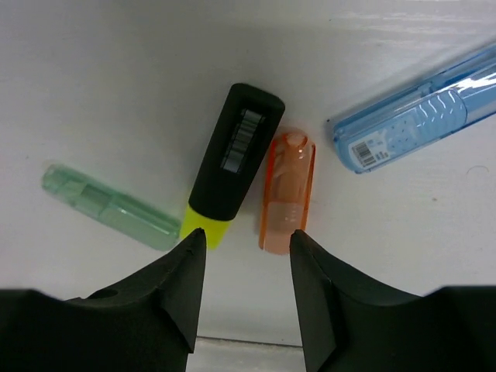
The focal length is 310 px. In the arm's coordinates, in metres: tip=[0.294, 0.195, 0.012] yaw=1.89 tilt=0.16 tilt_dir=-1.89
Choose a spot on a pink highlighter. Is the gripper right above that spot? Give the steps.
Pink highlighter: pixel (291, 151)
Where the gripper would land: (254, 192)
Offset right in the picture: about 0.018 m
Offset up in the picture: about 0.034 m
Picture right, in the arm's axes = (cos(yaw), sin(yaw)) = (cos(1.89), sin(1.89)) = (-0.314, 0.949)
Picture up, in the arm's axes = (-sin(yaw), cos(yaw)) = (-0.949, -0.314)
Move = offset right * picture right + offset up * picture up = 0.018 * (-0.314, 0.949) + 0.034 * (-0.949, -0.314) = (-0.038, 0.006) m
Target = tip + move = (0.294, 0.195) + (-0.038, 0.006) = (0.256, 0.201) m
Length of the move = sqrt((-0.038)^2 + 0.006^2) = 0.038 m
Lined up (within 0.02 m)? 0.038 >= 0.02, so no
